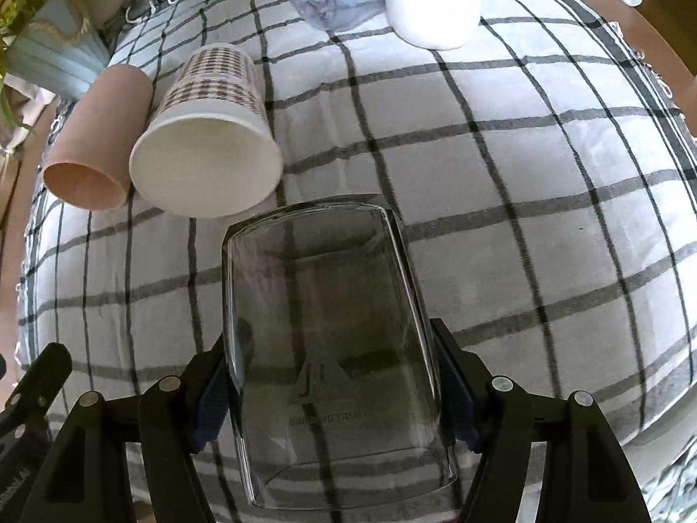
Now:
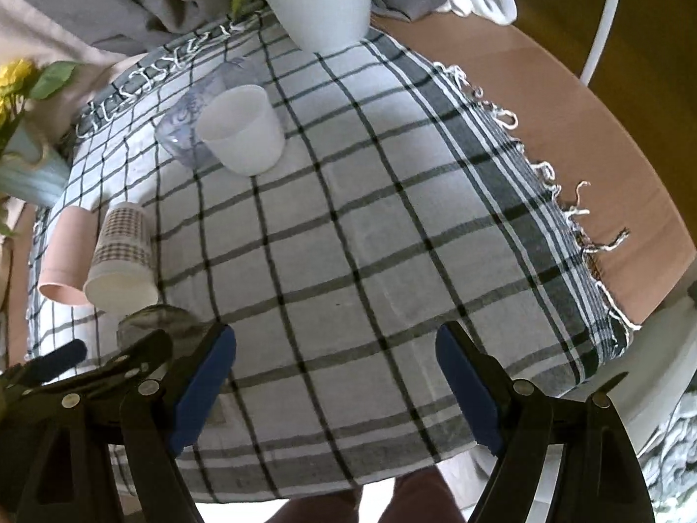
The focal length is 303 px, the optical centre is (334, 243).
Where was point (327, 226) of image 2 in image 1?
[553, 129]
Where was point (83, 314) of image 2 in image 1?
[108, 223]
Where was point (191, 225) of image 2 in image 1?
[336, 90]
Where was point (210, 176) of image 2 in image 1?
[360, 41]
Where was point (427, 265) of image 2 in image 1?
[647, 203]
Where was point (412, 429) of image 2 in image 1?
[637, 395]
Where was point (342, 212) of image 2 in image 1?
[564, 119]
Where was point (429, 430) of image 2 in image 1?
[644, 396]
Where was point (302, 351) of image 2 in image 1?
[541, 291]
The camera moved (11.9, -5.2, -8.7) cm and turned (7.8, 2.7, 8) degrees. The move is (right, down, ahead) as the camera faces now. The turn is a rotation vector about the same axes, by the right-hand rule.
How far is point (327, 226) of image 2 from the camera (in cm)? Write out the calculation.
Same point in image 1: (553, 129)
Lens distortion: too large to triangulate
Depth by eye: about 23.8 cm
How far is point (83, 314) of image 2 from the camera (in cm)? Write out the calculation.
Same point in image 1: (108, 223)
Lens distortion: too large to triangulate
Depth by eye: about 26.6 cm
